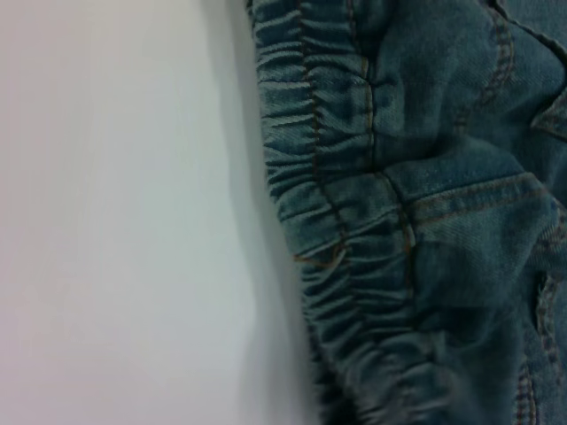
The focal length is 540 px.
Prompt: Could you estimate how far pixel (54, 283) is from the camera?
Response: Approximately 158 mm.

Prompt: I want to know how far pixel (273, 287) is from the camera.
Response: Approximately 191 mm.

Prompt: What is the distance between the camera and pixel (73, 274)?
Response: Approximately 160 mm.

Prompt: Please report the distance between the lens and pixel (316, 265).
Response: Approximately 191 mm.

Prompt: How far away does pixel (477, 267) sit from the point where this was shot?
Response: Approximately 198 mm.

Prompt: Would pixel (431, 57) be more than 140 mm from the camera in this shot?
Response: Yes.

